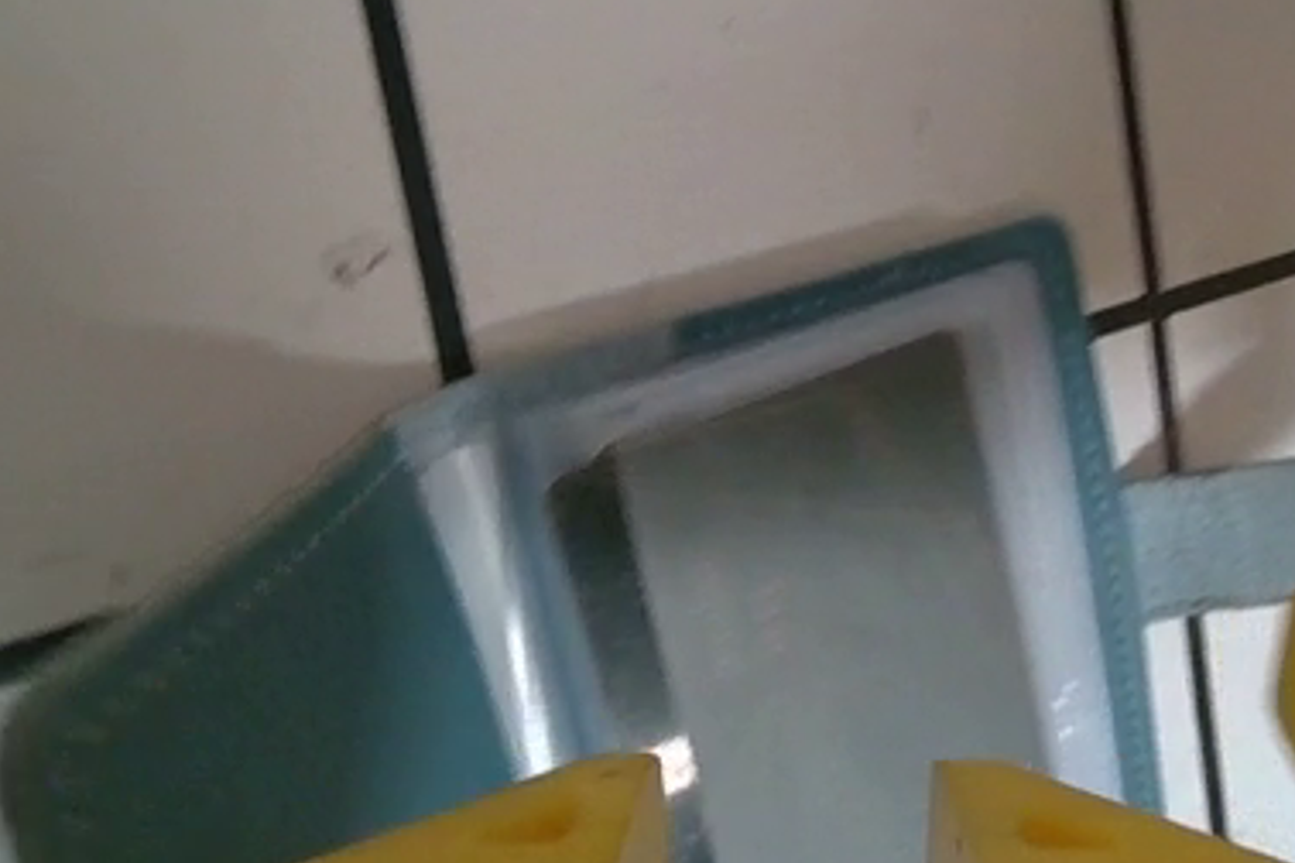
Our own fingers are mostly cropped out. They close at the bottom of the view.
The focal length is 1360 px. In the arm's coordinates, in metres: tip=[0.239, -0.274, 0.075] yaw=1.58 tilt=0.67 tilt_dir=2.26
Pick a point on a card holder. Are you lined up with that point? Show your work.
Card holder: pixel (238, 700)
Where the gripper would land, going straight down: (500, 619)
Error right in the picture ≈ -0.027 m
Error up in the picture ≈ -0.004 m
Picture right, in the arm's axes = (cos(yaw), sin(yaw)) = (cos(1.58), sin(1.58)) = (-0.009, 1.000)
Picture up, in the arm's axes = (-sin(yaw), cos(yaw)) = (-1.000, -0.009)
Move = error right × picture right + error up × picture up = -0.027 × (-0.009, 1.000) + (-0.004) × (-1.000, -0.009) = (0.004, -0.027) m
Target = tip + move = (0.239, -0.274) + (0.004, -0.027) = (0.243, -0.301) m
Length of the move = √(0.004² + (-0.027)²) = 0.027 m
Lined up (within 0.02 m)? 0.027 ≥ 0.02, so no
